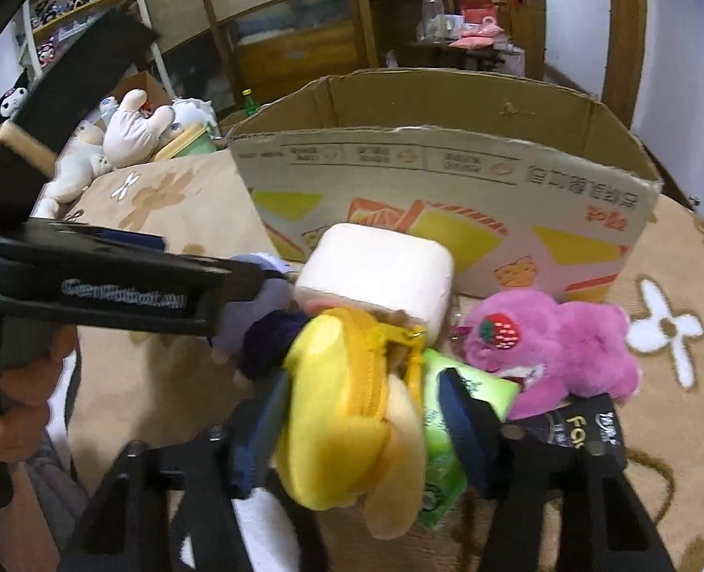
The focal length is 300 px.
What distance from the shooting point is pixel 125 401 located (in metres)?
0.18

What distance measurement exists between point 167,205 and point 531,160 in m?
0.44

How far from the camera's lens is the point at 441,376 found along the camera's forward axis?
4.28 inches

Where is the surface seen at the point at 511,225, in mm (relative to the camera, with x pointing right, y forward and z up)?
(78, 131, 30)

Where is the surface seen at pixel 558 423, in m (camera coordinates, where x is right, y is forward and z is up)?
(0.098, 0.108, -0.065)

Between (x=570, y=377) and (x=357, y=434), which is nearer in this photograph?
(x=357, y=434)

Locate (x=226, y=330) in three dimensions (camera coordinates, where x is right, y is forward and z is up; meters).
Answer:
(-0.074, 0.166, -0.026)

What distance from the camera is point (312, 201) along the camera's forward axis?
6.90 inches

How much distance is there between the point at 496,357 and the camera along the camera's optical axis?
127 millimetres

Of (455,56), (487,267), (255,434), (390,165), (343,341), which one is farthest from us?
(455,56)

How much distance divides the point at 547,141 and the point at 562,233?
0.14m

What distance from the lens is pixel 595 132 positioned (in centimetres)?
15.4

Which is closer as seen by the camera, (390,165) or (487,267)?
(390,165)

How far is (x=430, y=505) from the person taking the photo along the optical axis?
90mm

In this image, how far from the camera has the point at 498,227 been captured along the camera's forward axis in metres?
0.14

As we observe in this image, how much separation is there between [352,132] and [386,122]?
0.15 m

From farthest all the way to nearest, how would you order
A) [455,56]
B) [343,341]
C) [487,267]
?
1. [455,56]
2. [487,267]
3. [343,341]

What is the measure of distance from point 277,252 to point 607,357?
0.23m

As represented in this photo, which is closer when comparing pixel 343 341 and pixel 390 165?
pixel 343 341

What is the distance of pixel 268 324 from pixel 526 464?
0.14 metres

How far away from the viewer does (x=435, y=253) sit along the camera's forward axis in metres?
0.15

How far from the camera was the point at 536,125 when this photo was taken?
0.628 feet

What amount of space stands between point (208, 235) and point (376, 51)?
1.11 meters
